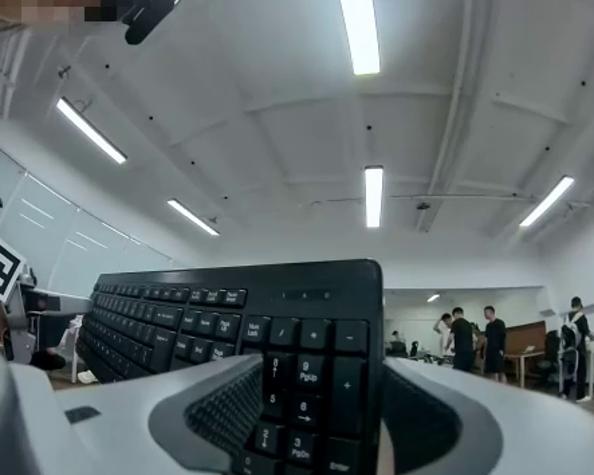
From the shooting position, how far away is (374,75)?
180.7cm

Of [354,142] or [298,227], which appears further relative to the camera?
[298,227]

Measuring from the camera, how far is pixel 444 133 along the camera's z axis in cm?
193.8

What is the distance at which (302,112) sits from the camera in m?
2.46

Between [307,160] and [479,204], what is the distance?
3094 millimetres

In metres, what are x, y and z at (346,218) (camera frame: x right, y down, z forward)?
(1.063, -0.431, 4.271)

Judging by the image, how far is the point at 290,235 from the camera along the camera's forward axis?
4765 millimetres

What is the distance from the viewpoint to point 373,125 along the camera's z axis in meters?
2.35

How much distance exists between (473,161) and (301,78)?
99.88 inches

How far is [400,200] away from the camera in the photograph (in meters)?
3.34

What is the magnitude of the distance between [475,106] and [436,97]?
448 mm

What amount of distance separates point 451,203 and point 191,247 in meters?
5.54

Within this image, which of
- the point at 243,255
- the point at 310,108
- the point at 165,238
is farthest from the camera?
the point at 243,255

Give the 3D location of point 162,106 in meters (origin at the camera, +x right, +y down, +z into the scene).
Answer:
(-1.948, -1.909, 2.442)

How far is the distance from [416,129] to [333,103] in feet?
3.60

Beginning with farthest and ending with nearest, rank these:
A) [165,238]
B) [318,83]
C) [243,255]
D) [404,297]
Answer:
1. [404,297]
2. [243,255]
3. [165,238]
4. [318,83]

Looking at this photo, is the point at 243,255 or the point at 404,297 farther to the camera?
the point at 404,297

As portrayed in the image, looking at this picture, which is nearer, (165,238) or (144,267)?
(144,267)

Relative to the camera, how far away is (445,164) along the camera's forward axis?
237.9 cm

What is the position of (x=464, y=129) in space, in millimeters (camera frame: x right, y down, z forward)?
(1961, -1365, 1837)

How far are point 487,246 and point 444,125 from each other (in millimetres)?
2738

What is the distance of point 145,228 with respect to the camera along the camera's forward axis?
3646 mm

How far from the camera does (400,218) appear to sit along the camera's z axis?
3.73 meters
